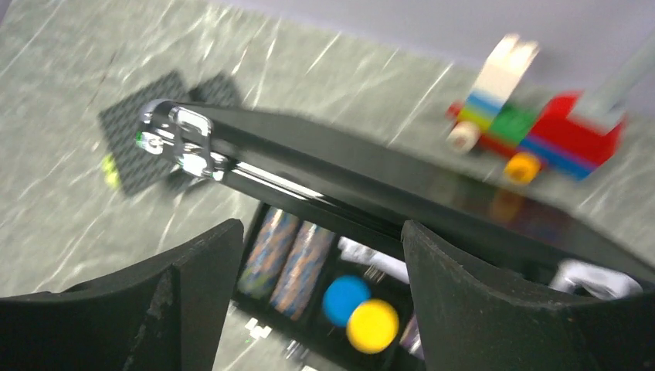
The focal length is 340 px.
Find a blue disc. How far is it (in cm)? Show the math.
Position in the image: (344, 300)
Edges: (327, 318), (360, 279)
Apparent span = sqrt((360 - 327)^2 + (318 - 279)^2) = 51 px
Actual span ≈ 5.8 cm
Distance from the camera = focal length * actual span / apparent span = 340 * 5.8 / 51 = 38.7 cm
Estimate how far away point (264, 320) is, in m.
0.370
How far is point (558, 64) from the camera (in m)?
0.325
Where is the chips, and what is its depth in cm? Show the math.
Position in the image: (290, 259)
Edges: (286, 264), (317, 278)
Apparent span = sqrt((317 - 286)^2 + (278 - 264)^2) = 34 px
Actual span ≈ 3.8 cm
Distance from the camera = focal length * actual span / apparent span = 340 * 3.8 / 34 = 38.0 cm
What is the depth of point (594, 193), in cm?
34.6
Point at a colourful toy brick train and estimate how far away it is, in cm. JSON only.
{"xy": [541, 131], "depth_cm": 30.9}
